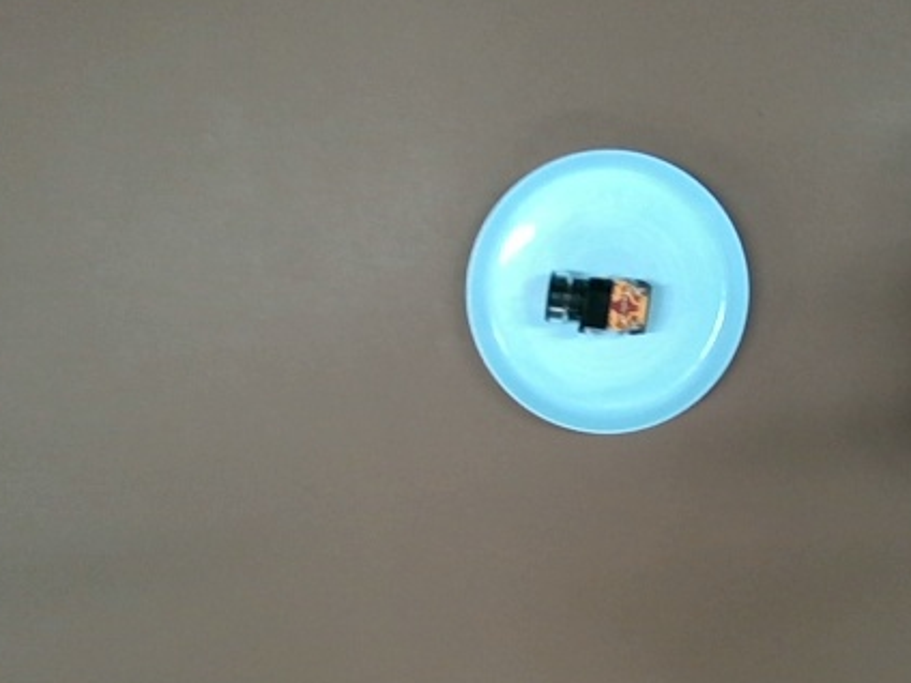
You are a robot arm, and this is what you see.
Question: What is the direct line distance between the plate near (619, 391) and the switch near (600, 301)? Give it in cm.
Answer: roughly 6.9cm

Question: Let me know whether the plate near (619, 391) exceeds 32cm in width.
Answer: no

